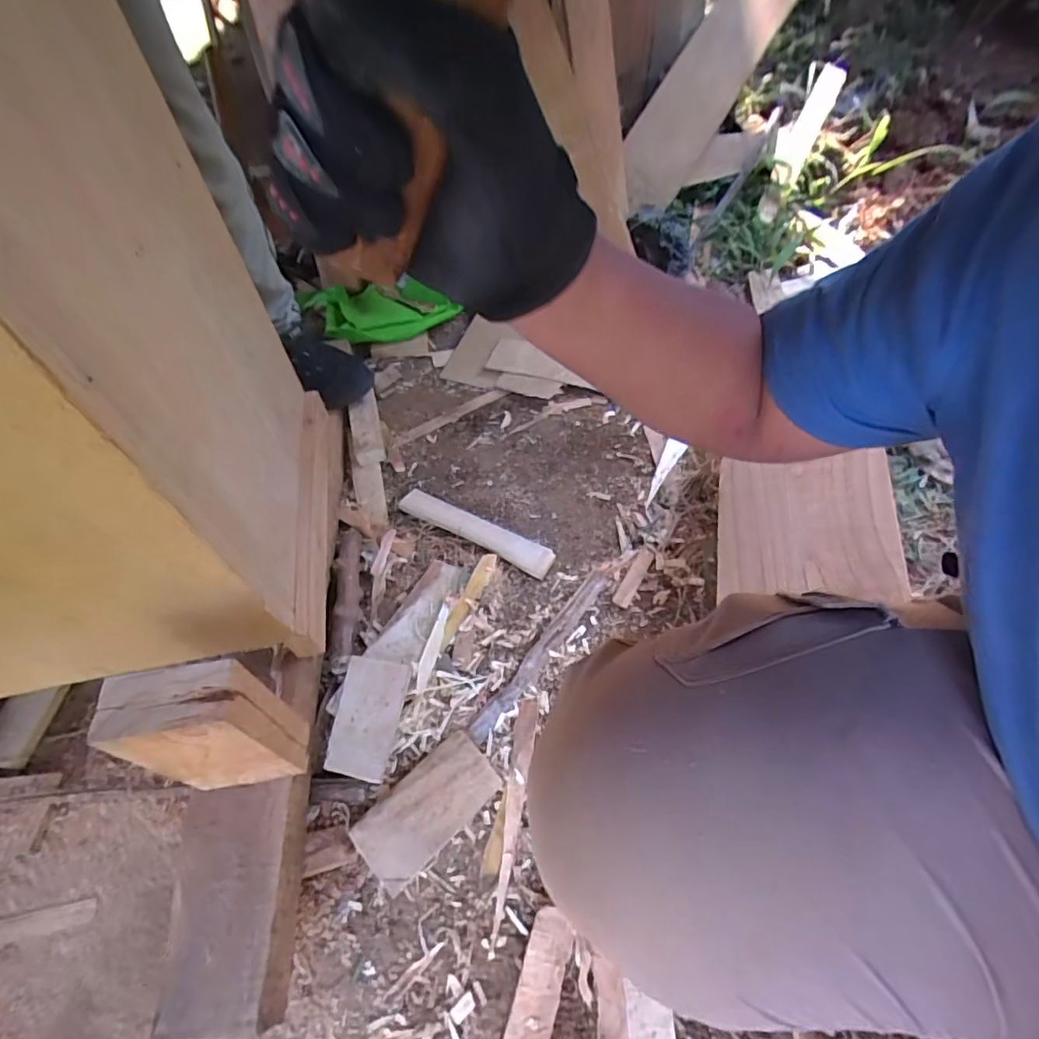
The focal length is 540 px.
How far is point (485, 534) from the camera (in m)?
0.877
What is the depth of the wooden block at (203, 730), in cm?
55.9
